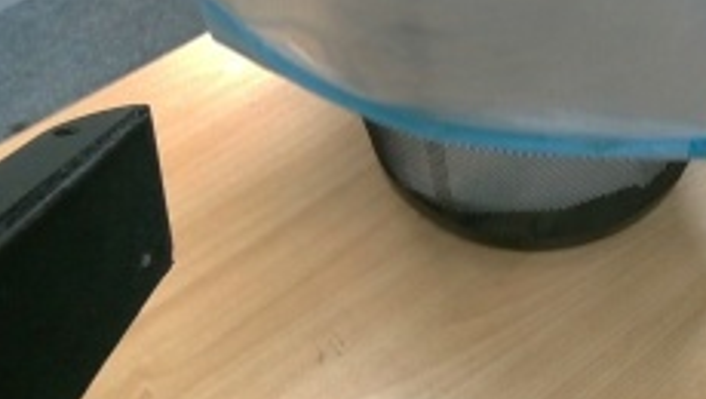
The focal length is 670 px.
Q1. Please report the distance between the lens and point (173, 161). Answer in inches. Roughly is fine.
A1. 16

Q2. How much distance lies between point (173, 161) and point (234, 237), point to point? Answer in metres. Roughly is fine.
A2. 0.07

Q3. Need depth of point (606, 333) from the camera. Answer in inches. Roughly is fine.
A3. 12

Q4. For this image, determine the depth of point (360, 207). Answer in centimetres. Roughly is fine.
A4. 37

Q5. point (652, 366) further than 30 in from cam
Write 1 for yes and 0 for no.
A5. 0

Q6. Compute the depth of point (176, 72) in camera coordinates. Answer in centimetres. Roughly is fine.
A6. 45

